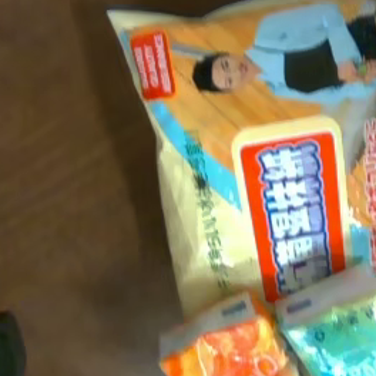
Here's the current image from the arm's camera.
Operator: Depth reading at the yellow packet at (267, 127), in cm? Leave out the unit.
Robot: 20.1
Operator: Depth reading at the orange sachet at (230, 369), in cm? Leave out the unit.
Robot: 21.6
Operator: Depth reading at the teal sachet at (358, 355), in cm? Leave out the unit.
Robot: 20.5
